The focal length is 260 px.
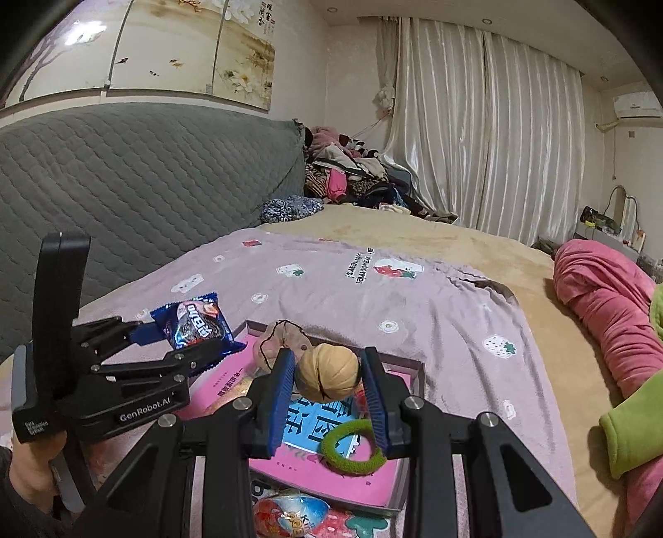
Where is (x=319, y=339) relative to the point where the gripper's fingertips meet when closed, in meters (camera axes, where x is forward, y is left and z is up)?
(0.273, 0.017, -0.043)

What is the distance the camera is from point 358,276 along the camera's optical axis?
64.0 centimetres

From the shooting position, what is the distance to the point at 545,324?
1.565 ft

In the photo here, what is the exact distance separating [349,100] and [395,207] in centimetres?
148.0

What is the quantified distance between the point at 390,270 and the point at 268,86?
160.7 cm

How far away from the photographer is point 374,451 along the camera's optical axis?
0.837 feet

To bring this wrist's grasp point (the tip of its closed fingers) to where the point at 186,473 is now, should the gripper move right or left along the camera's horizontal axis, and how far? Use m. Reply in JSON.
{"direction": "left", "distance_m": 0.041}

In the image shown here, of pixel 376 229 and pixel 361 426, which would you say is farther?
pixel 376 229

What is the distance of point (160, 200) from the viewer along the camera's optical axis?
67.6cm

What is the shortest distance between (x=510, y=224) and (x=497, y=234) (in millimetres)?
181

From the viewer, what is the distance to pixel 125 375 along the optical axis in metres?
0.11

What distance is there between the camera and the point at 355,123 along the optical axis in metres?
2.20

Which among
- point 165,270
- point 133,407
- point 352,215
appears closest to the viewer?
point 133,407

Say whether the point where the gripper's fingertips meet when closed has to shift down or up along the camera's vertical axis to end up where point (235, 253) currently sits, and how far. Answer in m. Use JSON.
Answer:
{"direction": "up", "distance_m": 0.144}

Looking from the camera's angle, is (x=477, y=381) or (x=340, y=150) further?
(x=340, y=150)

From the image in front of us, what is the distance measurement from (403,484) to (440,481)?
9.47 inches

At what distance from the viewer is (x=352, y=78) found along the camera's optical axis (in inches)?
77.79

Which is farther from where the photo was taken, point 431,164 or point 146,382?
point 431,164

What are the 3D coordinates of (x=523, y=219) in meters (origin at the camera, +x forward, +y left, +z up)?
(1.974, -1.982, 0.714)

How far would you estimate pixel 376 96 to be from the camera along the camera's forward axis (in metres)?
2.00

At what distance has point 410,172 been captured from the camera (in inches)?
84.41

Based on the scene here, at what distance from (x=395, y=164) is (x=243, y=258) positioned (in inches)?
80.66

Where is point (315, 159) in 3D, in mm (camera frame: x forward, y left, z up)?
(1692, 100, 954)

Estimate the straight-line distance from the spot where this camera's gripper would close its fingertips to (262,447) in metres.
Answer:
0.07

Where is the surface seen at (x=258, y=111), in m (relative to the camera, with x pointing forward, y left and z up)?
(1.331, 0.467, 1.176)

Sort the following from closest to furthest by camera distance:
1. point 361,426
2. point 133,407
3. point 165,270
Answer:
1. point 133,407
2. point 361,426
3. point 165,270

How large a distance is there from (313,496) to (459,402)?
23.9 centimetres
